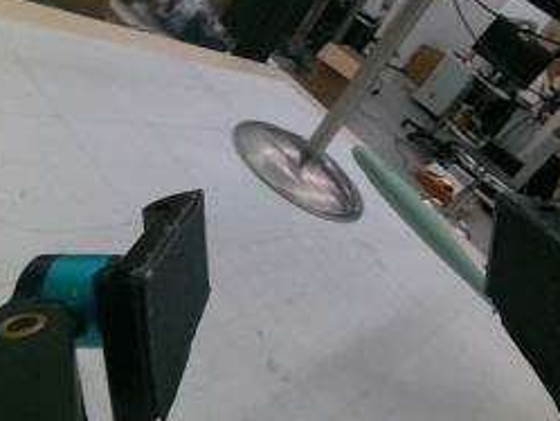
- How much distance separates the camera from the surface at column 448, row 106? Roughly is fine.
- 13 feet
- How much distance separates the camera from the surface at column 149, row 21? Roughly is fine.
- 7 feet
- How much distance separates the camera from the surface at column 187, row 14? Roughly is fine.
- 8 feet
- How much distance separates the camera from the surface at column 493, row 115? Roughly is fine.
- 12 feet
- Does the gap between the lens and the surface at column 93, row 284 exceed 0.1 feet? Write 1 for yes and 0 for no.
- 1
